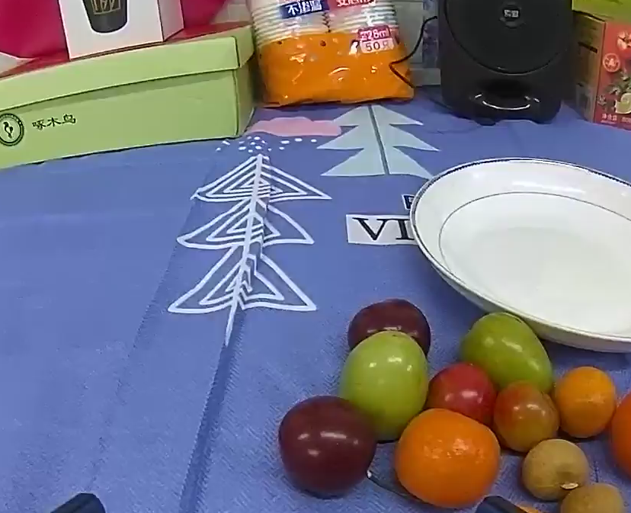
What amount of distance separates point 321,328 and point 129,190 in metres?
0.218

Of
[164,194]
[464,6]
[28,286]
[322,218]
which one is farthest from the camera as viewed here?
[464,6]

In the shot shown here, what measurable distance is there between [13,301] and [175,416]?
153mm

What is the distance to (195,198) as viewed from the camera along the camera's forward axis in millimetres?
395

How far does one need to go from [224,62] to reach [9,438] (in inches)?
13.36

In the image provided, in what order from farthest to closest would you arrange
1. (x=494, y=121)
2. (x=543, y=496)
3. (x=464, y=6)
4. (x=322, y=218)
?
(x=494, y=121)
(x=464, y=6)
(x=322, y=218)
(x=543, y=496)

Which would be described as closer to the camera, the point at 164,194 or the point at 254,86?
the point at 164,194

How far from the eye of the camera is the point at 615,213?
1.205 ft

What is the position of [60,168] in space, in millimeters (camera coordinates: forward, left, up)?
(472, 226, 87)

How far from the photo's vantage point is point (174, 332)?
0.920 ft

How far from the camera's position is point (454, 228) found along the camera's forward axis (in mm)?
354

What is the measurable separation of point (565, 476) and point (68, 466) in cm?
20.3

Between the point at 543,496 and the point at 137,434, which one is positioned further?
the point at 137,434

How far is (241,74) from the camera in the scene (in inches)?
19.12

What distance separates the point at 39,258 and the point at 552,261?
13.01 inches

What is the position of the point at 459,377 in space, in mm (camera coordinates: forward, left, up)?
(225, -60, -49)

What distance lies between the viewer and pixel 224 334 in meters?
0.278

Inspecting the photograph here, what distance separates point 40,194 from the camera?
16.94 inches

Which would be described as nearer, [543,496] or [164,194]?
[543,496]

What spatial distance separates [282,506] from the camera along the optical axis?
197mm

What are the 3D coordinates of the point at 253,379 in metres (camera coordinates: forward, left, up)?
(0.253, 0.028, -0.056)

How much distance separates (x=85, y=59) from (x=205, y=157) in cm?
14.8

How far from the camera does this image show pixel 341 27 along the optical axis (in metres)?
0.508
